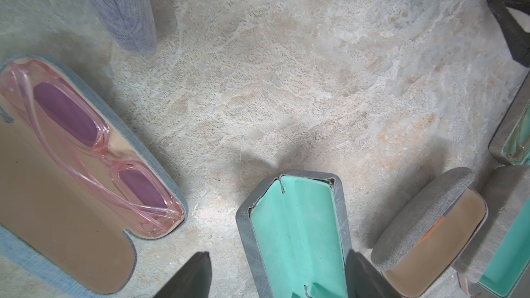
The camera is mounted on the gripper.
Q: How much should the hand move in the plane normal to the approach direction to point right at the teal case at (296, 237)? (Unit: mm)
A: You'd move 18 mm to the right and 113 mm down.
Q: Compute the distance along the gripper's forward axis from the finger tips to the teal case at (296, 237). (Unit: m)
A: Estimated 0.105 m.
